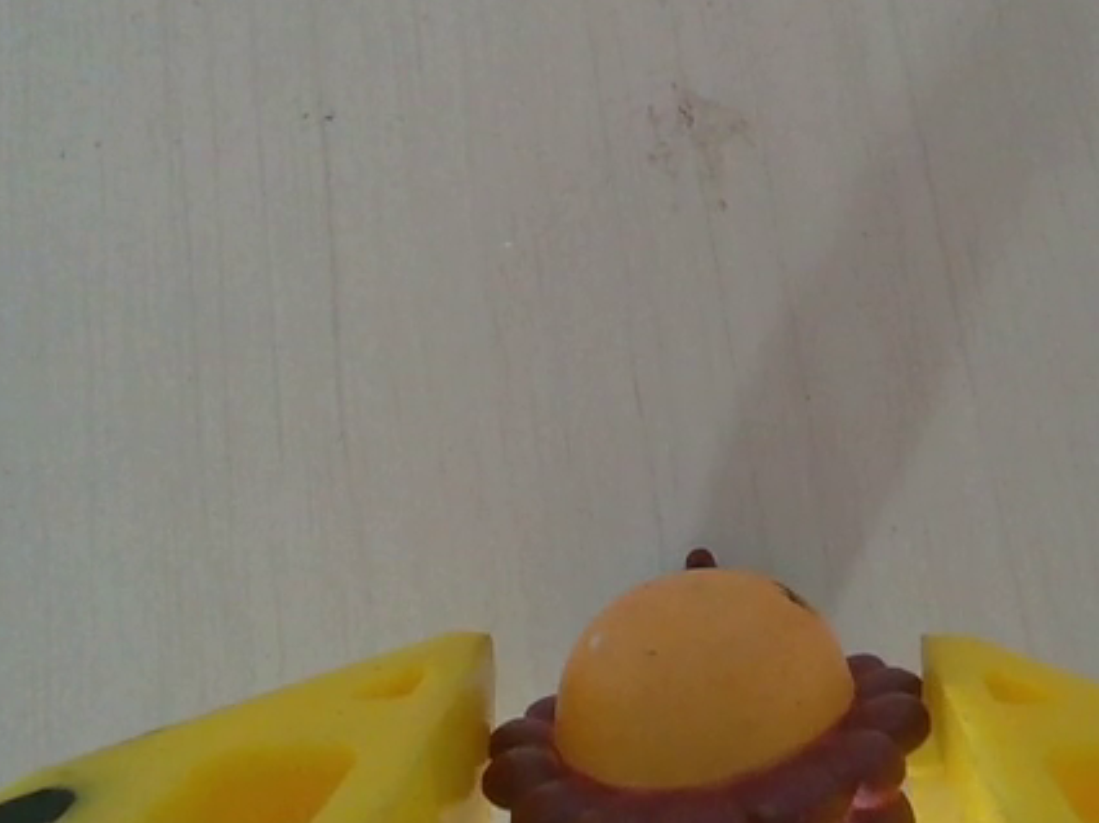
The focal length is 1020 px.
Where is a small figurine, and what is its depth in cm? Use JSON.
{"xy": [710, 754], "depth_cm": 7.9}
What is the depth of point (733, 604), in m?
0.09
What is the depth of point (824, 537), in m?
0.12
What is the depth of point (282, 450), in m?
0.13
